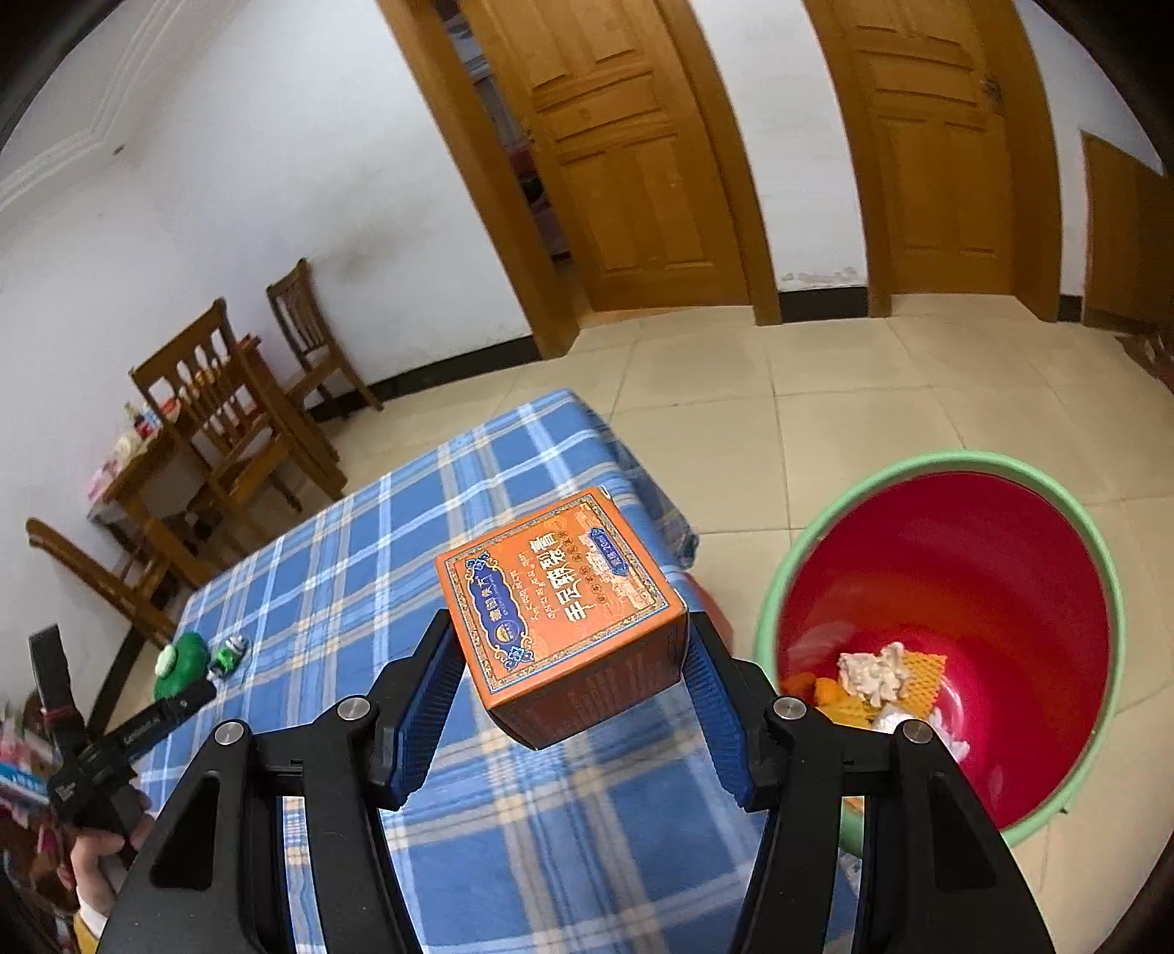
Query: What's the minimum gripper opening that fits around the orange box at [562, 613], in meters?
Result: Roughly 0.047 m.
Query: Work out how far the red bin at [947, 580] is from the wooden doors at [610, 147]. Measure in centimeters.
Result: Around 184.9 cm, point to point.
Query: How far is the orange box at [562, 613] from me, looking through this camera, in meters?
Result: That's 0.097 m.
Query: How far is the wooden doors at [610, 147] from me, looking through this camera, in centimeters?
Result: It's about 139.1 cm away.
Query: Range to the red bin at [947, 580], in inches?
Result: 11.1 in or so.
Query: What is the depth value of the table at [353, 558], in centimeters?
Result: I'd estimate 34.6 cm.
